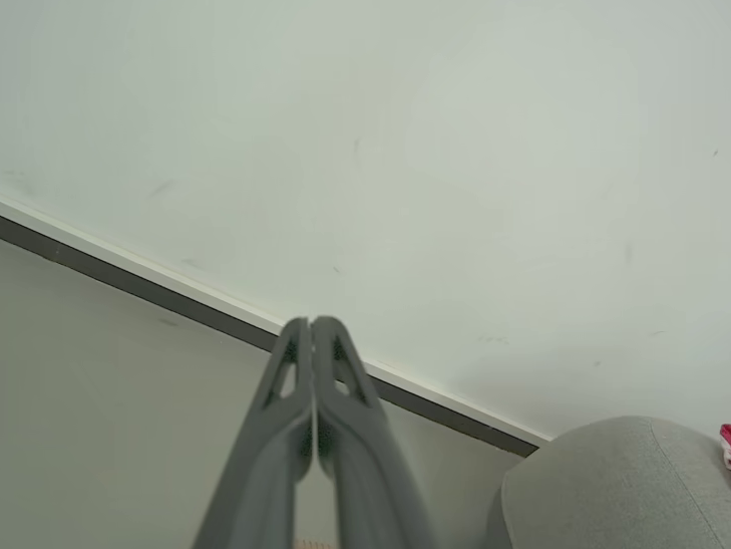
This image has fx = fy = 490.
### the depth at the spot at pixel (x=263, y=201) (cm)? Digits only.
66.9

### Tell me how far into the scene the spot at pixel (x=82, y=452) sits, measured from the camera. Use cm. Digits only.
51.8

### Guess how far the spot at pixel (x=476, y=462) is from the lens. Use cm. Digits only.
91.6

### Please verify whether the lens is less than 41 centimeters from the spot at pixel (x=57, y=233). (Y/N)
N

